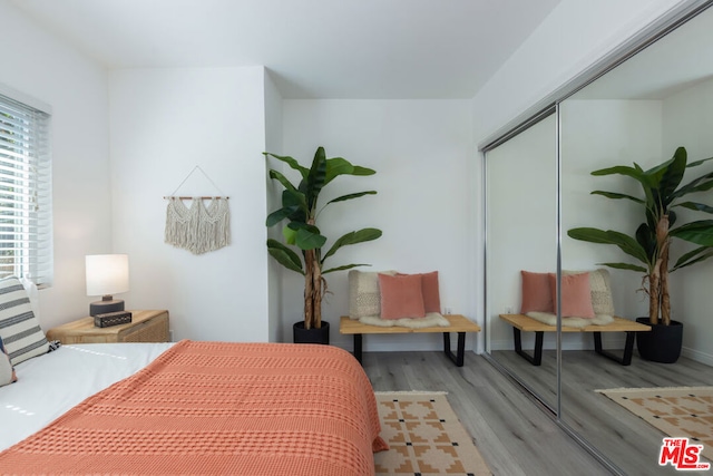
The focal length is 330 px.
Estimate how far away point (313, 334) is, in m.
2.988
